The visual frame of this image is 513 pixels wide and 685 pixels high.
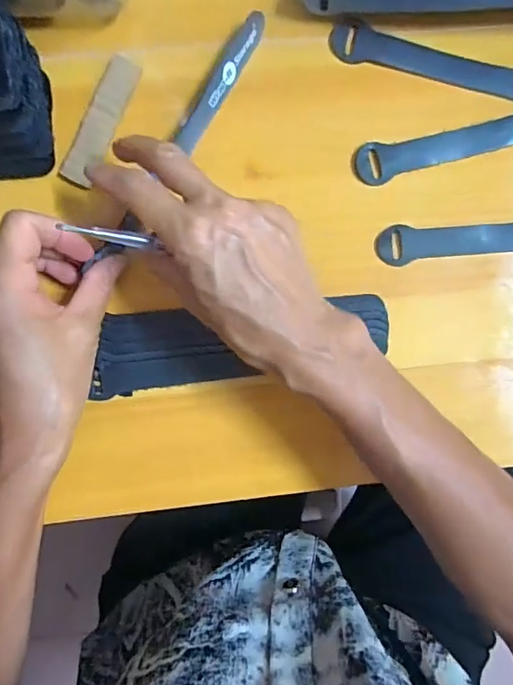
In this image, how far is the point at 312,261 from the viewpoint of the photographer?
12.98 inches

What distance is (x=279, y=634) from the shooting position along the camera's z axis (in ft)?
0.906

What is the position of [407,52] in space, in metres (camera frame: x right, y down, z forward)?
(0.103, -0.196, 0.333)

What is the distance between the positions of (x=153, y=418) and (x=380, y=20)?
1.000 feet

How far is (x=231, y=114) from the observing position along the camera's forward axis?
0.330 m

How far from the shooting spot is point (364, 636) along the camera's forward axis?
0.832ft

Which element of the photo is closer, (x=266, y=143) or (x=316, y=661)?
(x=316, y=661)

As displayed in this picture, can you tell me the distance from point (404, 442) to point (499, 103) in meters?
0.249

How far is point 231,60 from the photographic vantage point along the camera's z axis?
321mm

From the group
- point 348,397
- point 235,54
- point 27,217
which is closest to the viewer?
point 348,397

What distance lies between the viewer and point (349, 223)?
32.8 centimetres

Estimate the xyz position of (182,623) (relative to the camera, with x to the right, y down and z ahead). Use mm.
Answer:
(-43, 167, 291)

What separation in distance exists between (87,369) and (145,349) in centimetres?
4.7

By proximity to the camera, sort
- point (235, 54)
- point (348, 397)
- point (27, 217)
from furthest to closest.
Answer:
point (235, 54) > point (27, 217) > point (348, 397)

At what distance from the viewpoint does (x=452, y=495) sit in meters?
0.239

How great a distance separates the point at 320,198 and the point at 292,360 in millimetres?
138

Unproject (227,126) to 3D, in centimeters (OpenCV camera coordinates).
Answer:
(-1.8, -14.1, 32.9)

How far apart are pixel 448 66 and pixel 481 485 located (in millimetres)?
276

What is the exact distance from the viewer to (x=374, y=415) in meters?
0.242

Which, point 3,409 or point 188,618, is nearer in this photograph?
point 3,409

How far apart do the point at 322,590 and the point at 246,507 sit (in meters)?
0.208

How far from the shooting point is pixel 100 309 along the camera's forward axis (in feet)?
0.974

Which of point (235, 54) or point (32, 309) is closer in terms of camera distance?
point (32, 309)
